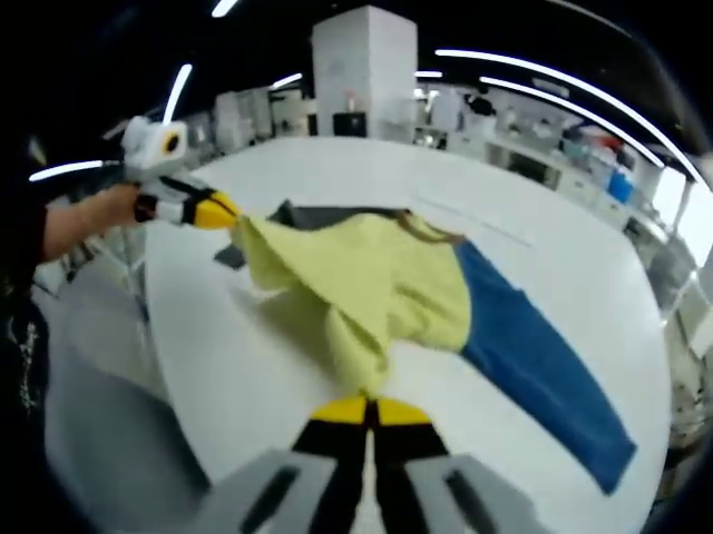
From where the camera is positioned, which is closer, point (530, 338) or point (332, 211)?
point (530, 338)

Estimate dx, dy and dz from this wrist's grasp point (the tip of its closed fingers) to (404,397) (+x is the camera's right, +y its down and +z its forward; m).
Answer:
(0.025, 0.044, 0.066)

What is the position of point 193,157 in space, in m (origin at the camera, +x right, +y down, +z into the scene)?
(-3.790, -2.887, 3.481)

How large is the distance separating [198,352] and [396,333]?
0.779 feet

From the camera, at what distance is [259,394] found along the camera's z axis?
194 mm

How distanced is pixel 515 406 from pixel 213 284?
1.395ft

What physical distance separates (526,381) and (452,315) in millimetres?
114

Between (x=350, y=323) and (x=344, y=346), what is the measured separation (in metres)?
0.024

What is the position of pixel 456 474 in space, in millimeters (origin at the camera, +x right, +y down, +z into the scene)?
(24, 50, 44)

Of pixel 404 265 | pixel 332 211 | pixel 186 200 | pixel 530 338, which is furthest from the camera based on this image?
pixel 332 211

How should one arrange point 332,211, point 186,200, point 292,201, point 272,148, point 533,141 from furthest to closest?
point 533,141
point 272,148
point 292,201
point 332,211
point 186,200

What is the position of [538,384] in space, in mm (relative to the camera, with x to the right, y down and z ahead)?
(184, 102, 182)

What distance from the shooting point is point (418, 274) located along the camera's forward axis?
305mm

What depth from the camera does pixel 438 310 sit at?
0.258 metres

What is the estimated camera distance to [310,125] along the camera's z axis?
2.901 meters

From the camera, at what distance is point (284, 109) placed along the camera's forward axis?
4305 millimetres

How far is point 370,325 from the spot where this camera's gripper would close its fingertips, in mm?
75

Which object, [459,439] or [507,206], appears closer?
[459,439]

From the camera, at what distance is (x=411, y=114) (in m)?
2.022

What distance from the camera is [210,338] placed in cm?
23.9

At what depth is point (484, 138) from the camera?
1.683 meters

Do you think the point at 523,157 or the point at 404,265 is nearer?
the point at 404,265

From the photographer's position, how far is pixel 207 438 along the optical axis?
152 mm

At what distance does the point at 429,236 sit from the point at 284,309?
0.252m

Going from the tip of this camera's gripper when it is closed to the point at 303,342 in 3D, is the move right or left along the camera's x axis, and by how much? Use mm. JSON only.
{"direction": "left", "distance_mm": 77}

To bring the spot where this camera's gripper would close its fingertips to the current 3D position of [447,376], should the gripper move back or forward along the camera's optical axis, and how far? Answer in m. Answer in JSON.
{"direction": "forward", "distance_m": 0.078}

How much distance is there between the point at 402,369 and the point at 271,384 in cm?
13.0
